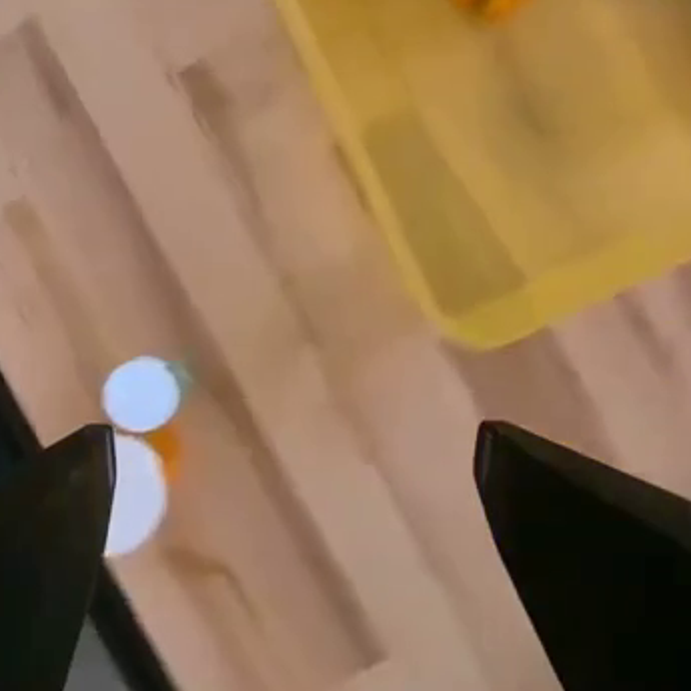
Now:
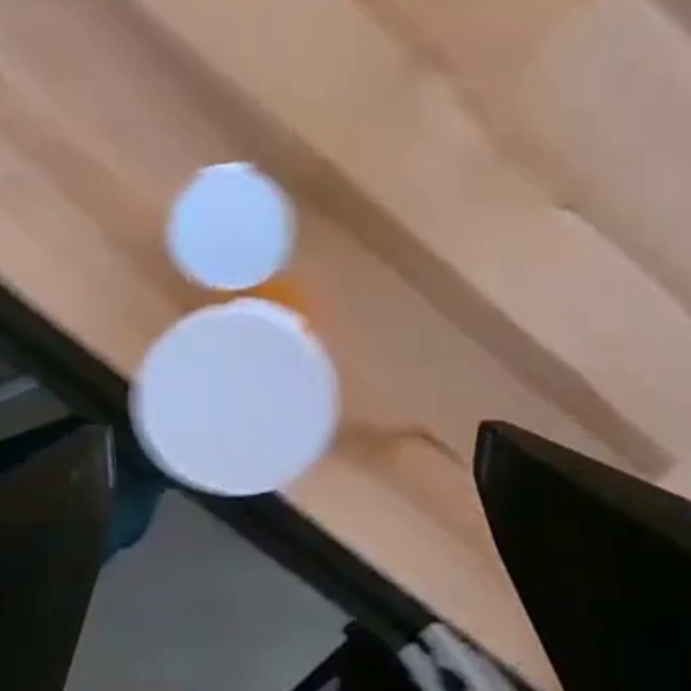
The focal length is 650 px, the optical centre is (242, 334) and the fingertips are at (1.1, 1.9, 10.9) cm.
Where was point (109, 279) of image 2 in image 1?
[66, 393]
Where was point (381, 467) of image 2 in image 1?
[191, 584]
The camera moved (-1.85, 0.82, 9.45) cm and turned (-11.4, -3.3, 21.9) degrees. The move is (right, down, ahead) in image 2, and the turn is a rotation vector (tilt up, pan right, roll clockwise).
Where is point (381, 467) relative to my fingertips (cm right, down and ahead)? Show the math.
Match in image 1: (191, 584)
Lens distortion: small
Without the rotation = (191, 584) rotated by (11.4, 3.3, -21.9) degrees = (298, 441)
Disparity in x = 298 - 381 = -83 px
Pixels from centre = 298 - 242 = 56 px
Depth = (focal length × move right - pixels from centre × move ahead) / disparity = (650 × (-1.85) - 56 × 9.45) / (-83) = (-1202.5 - 529.2) / (-83) = -1731.7 / (-83) = 20.9 cm
Right of the camera = (x - centre x) × depth / focal length = (381 - 242) × 20.9 / 650 = 4.5 cm
Down from the camera = (y - centre y) × depth / focal length = (467 - 334) × 20.9 / 650 = 4.3 cm
From the fingertips = (right, down, depth) - fingertips = (4.5, 4.3, 20.9) - (1.1, 1.9, 10.9) = (3.4, 2.4, 10.0) cm
Between the fingers? no
